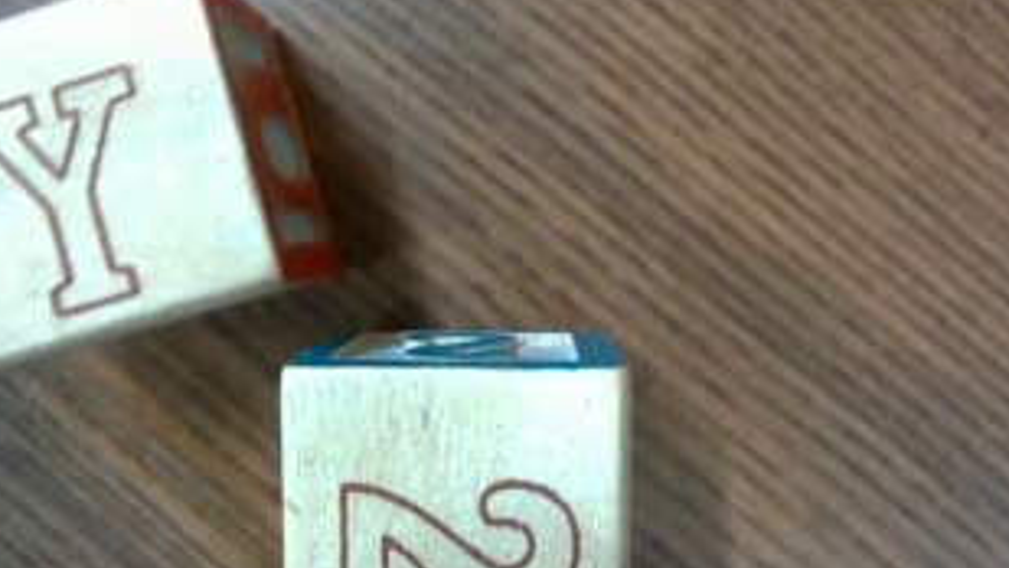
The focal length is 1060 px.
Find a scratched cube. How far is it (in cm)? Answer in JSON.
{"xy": [452, 426], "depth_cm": 8.8}
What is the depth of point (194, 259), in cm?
9.2
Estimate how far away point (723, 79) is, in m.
0.117
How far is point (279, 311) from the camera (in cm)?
12.2
